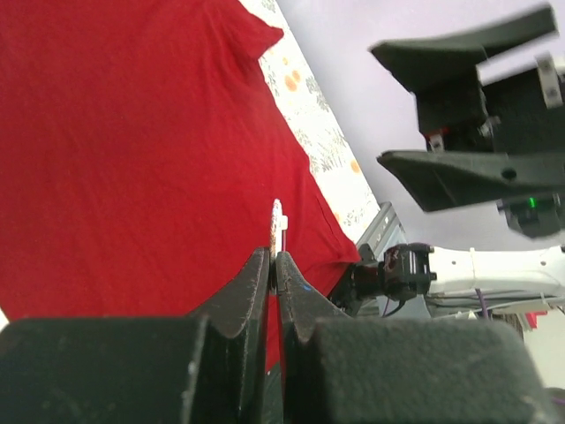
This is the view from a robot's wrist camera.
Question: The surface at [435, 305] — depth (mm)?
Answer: 891 millimetres.

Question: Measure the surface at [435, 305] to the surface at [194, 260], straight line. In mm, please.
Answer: 719 millimetres.

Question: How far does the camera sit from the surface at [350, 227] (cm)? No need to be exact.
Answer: 71 centimetres.

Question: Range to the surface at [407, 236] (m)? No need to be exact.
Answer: 0.89 metres.

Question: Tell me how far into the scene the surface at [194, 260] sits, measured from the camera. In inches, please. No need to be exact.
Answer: 17 inches.

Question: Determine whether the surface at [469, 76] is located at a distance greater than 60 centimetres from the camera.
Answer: No.

